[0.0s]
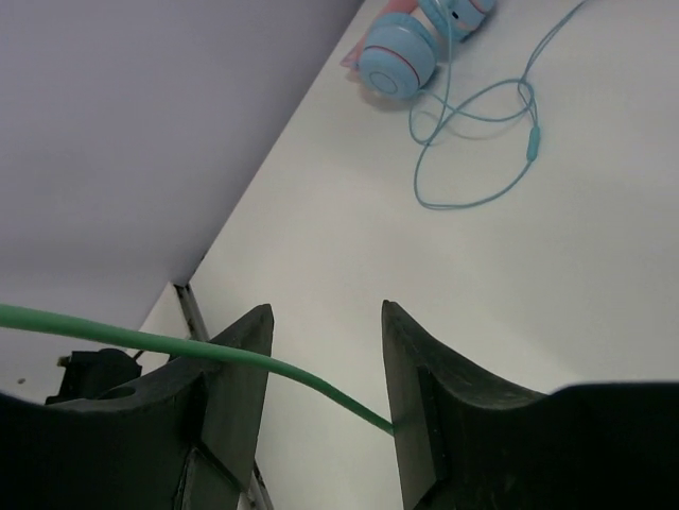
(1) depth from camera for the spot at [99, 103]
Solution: 23.5 inches
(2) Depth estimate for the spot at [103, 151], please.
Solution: 24.6 inches
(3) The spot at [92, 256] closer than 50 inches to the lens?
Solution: Yes
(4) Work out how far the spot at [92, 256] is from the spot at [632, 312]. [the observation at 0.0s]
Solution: 28.5 inches
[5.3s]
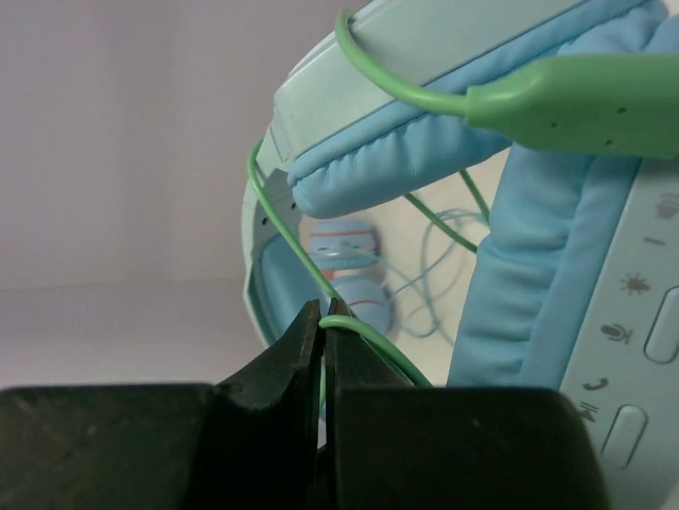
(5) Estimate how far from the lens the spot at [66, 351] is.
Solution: 25.3 inches
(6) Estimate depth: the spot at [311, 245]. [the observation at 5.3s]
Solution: 18.4 inches
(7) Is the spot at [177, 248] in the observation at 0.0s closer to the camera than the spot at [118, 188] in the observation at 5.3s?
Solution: No
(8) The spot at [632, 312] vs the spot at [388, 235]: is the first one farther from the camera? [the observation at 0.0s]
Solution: No
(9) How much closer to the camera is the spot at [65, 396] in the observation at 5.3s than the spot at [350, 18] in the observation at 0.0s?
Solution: 26.8 inches
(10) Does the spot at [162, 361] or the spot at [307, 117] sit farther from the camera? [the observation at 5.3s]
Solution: The spot at [162, 361]
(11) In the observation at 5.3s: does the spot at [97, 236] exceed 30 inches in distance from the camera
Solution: No
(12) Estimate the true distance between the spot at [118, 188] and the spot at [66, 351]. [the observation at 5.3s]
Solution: 10.7 inches
